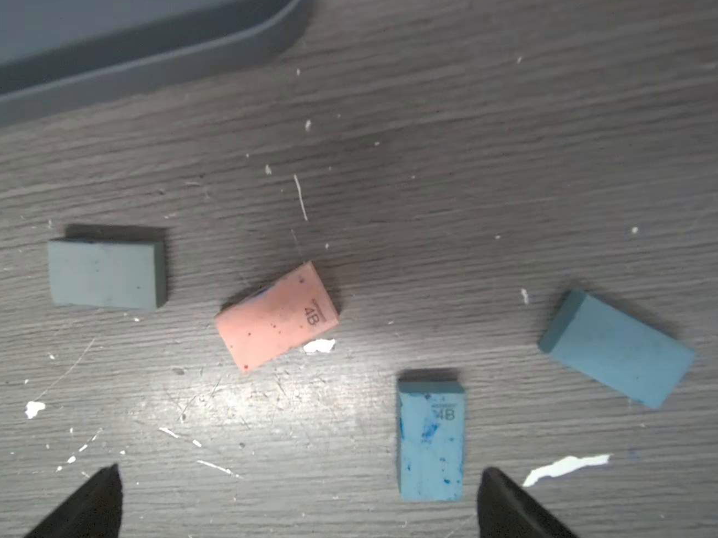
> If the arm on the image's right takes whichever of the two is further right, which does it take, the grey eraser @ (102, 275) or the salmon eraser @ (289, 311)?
The salmon eraser
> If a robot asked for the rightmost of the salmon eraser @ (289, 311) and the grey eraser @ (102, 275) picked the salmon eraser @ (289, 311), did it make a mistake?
No
